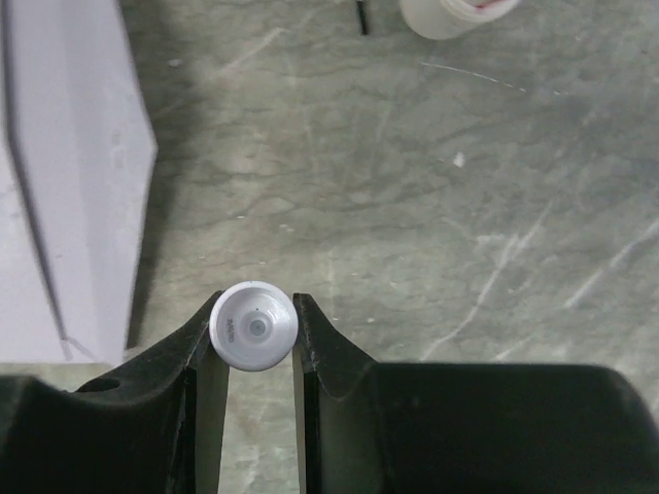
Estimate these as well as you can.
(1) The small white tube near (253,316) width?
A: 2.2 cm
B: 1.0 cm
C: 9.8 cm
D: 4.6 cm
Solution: A
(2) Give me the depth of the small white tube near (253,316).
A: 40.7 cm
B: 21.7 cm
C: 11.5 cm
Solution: C
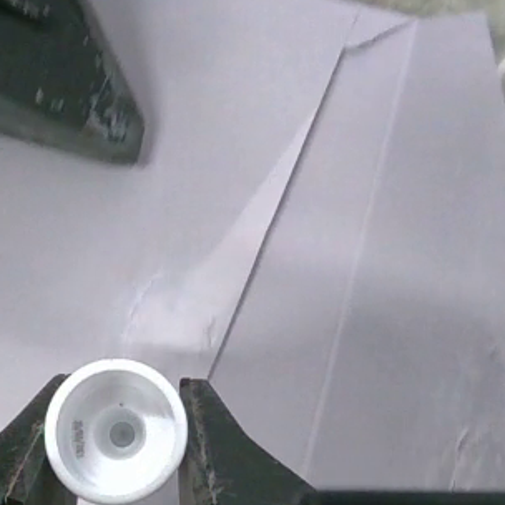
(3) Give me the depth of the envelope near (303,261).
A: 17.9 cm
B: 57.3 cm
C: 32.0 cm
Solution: A
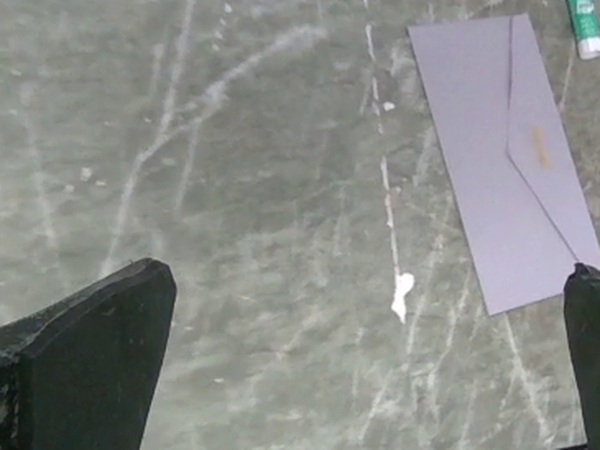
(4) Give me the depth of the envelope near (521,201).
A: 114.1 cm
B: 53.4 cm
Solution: B
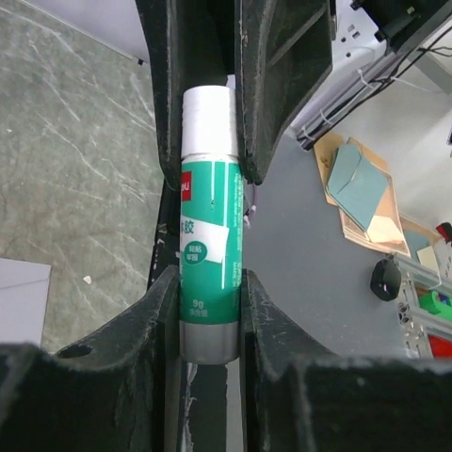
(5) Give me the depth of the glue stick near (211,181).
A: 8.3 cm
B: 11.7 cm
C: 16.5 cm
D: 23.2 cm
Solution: B
